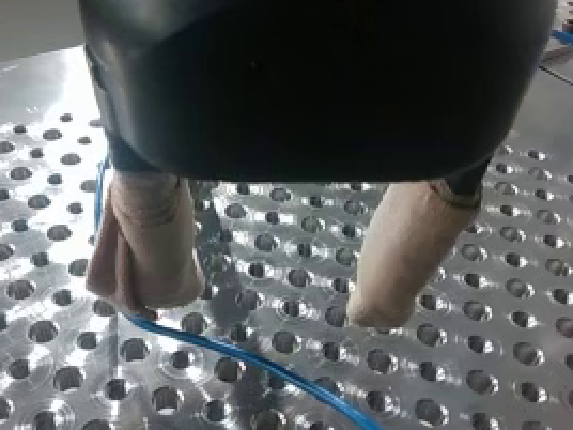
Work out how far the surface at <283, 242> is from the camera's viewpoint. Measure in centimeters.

Roughly 22.9 cm.

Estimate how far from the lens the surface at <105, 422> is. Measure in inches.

Estimated at 6.6 in.

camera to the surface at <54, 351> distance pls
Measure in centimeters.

Approximately 18.3 cm.

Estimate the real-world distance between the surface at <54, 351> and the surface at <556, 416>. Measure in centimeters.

I get 14.2 cm.

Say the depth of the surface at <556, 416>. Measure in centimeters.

About 18.3 cm from the camera.

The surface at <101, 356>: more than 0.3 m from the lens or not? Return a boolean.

False

